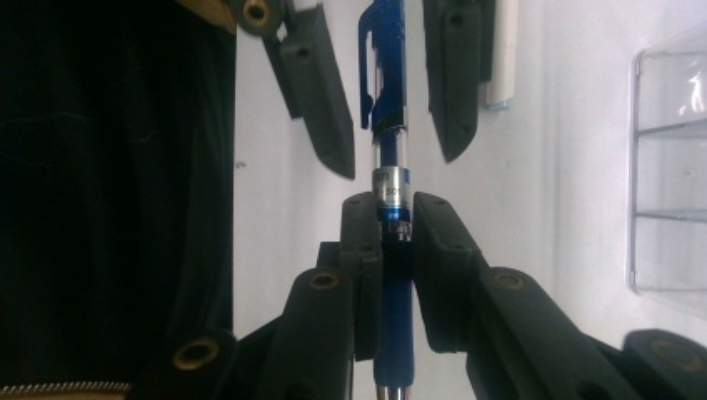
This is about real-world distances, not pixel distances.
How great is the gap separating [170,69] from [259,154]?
0.252 ft

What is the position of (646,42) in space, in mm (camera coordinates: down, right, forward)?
(-81, 151, 185)

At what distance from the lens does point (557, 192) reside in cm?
18.7

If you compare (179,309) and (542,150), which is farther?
(179,309)

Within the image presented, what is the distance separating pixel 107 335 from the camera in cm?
19.3

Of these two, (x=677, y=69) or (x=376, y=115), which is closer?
(x=376, y=115)

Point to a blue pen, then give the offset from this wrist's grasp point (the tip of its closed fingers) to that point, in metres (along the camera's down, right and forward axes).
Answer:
(389, 167), offset (-0.015, 0.000, -0.022)

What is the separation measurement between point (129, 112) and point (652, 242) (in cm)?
28.6

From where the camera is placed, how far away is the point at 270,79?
0.183 metres

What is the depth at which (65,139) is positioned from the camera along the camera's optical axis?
173mm

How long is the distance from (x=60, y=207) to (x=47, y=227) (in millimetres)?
11

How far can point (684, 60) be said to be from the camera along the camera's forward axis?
7.32 inches

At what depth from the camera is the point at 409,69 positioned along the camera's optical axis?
0.601 ft

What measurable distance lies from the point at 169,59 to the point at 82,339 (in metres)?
0.156

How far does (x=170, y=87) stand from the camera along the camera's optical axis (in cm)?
20.3

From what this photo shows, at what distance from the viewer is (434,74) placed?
0.089m

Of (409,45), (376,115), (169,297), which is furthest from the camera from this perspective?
(169,297)

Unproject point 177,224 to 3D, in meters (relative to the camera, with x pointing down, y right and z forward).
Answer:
(0.014, -0.100, 0.205)
